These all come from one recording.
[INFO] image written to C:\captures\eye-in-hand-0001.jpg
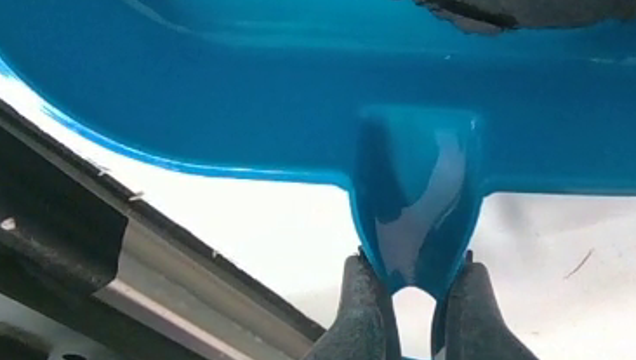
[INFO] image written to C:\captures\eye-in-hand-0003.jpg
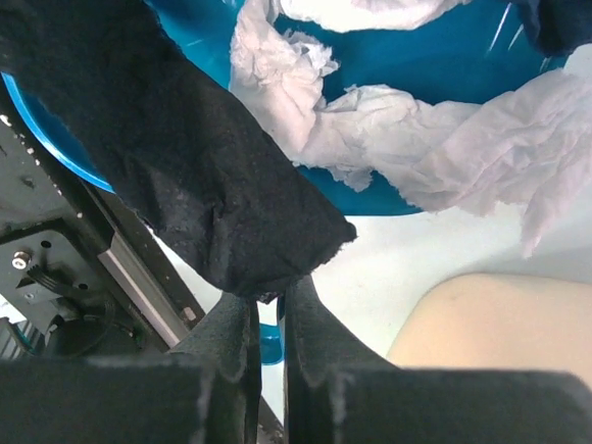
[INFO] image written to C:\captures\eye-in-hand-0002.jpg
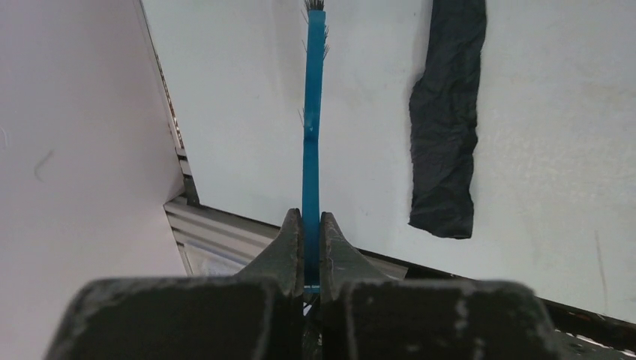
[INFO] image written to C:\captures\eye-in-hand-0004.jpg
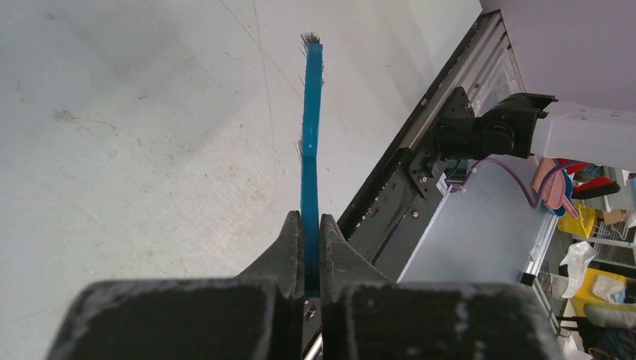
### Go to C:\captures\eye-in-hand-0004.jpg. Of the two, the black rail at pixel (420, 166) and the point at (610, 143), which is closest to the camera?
The point at (610, 143)

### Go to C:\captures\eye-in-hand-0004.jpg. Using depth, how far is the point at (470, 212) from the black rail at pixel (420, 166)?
~183 millimetres

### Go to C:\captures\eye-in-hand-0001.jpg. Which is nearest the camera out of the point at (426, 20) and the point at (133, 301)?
The point at (426, 20)

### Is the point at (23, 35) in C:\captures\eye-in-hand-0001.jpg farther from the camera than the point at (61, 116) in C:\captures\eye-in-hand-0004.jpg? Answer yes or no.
No

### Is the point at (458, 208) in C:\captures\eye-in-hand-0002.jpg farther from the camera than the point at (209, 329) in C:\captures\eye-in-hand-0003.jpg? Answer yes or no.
Yes

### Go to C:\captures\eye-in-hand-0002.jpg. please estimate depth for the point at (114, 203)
~421 millimetres

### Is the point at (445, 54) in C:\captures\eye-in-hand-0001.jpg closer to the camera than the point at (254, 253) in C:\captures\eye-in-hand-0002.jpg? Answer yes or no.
Yes

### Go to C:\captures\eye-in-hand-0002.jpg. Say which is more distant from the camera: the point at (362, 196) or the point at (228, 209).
The point at (228, 209)

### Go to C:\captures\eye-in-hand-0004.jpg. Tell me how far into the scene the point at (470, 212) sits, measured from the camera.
~589 millimetres

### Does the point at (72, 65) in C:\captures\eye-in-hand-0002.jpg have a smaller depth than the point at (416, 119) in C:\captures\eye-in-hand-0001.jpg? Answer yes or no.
No

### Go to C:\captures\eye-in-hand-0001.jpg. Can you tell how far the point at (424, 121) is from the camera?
~117 millimetres

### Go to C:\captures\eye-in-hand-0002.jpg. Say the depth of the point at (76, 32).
~349 millimetres

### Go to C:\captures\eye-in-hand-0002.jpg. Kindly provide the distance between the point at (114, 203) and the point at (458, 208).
~415 millimetres

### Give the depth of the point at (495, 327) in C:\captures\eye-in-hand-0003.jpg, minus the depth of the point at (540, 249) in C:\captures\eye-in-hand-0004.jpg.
-508 millimetres

